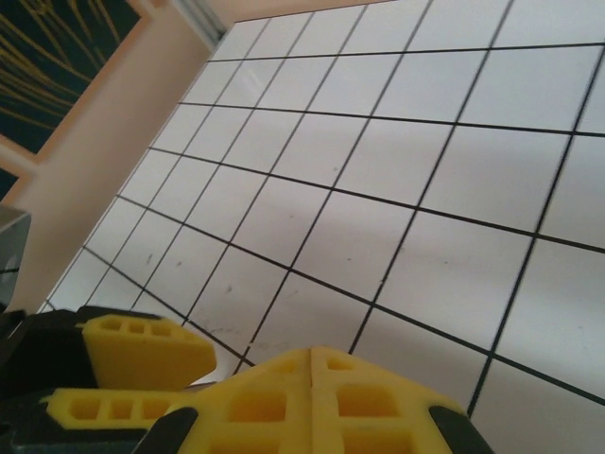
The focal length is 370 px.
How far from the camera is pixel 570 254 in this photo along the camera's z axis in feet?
0.897

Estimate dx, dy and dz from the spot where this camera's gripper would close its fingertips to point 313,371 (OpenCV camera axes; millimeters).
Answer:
(0, -6, -17)

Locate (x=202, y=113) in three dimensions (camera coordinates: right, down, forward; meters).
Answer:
(-0.166, -0.195, 0.621)

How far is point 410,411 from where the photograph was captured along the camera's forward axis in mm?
61

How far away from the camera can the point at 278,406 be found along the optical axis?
6.9 centimetres

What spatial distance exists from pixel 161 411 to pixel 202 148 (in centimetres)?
48.8

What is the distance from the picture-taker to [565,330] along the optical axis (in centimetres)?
25.4

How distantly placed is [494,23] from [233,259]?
0.393m

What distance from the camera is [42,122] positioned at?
59.0 centimetres

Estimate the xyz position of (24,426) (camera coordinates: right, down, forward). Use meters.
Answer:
(-0.087, 0.061, 0.116)

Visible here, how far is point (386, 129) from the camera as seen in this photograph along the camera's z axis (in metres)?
0.414

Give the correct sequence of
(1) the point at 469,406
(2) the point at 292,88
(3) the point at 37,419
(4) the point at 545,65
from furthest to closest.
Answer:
1. (2) the point at 292,88
2. (4) the point at 545,65
3. (1) the point at 469,406
4. (3) the point at 37,419

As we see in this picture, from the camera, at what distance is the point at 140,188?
1.994 feet

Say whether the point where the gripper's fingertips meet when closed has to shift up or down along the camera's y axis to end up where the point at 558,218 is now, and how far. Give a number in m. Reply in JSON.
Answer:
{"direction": "up", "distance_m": 0.044}

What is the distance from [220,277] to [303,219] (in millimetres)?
119

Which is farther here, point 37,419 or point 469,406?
point 469,406

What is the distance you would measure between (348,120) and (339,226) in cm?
14.4

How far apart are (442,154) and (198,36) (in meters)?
0.611

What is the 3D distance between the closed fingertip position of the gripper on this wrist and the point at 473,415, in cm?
22.3

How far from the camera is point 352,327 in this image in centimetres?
33.0

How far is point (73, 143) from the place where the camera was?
2.052 feet

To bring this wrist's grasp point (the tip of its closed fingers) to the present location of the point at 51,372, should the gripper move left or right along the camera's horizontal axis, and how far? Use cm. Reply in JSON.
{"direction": "left", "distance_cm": 11.7}

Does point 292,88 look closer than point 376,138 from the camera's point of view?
No

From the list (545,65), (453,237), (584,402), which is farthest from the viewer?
(545,65)

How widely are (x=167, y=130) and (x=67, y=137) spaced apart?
0.529 ft

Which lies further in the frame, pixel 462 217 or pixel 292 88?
pixel 292 88

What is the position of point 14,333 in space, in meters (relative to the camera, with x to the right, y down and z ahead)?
(-0.130, 0.046, 0.167)
